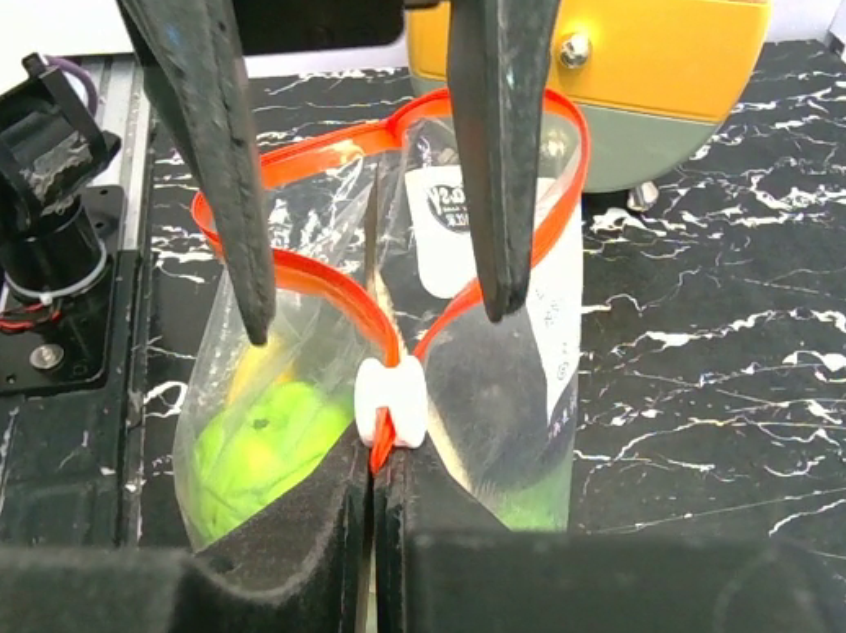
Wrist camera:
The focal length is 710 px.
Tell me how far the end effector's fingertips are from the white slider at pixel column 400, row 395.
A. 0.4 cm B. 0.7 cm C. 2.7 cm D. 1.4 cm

C

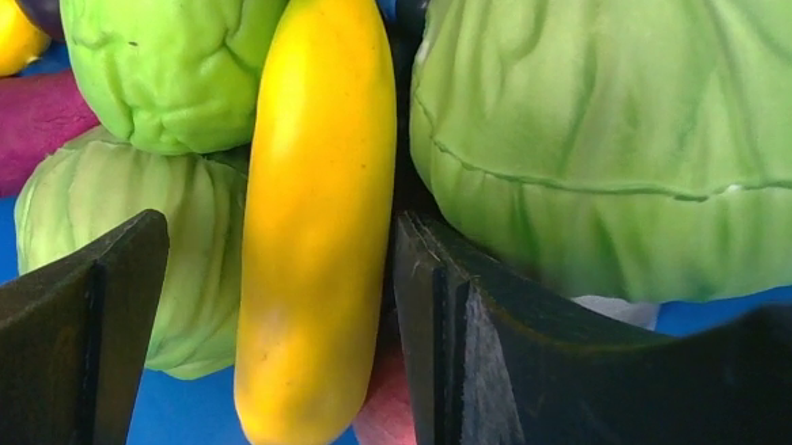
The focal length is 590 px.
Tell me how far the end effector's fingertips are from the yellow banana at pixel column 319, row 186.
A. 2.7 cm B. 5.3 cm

A

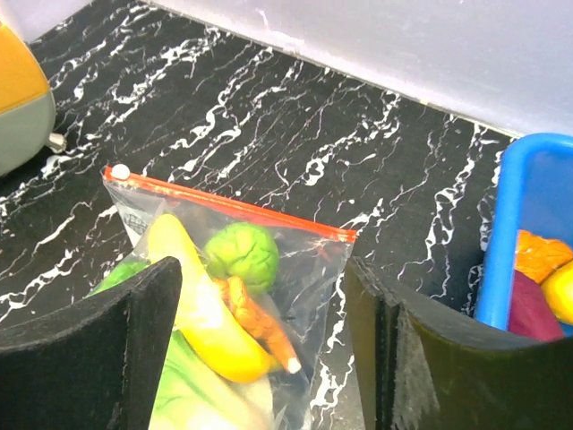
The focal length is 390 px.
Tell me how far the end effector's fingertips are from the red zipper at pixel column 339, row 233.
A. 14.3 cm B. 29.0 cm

B

